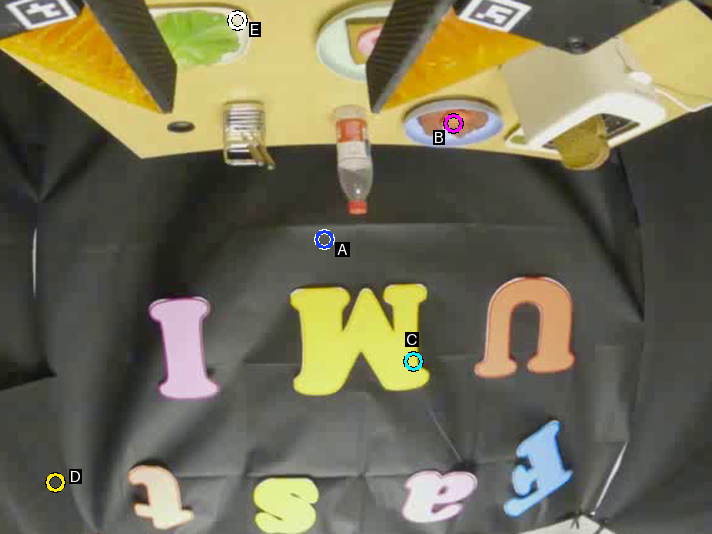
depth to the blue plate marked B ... 73.6 cm
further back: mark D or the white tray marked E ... mark D
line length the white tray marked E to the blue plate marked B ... 47.8 cm
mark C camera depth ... 104.7 cm
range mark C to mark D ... 113.3 cm
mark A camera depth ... 103.3 cm
